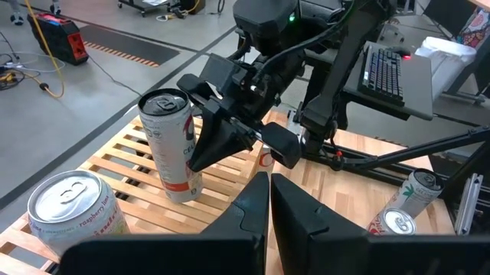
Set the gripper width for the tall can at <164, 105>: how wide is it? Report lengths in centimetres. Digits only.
5.2

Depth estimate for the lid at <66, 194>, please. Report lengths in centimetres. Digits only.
21.2

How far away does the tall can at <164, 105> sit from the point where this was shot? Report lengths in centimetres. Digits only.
27.0

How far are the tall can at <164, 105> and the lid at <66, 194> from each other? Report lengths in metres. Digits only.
0.122

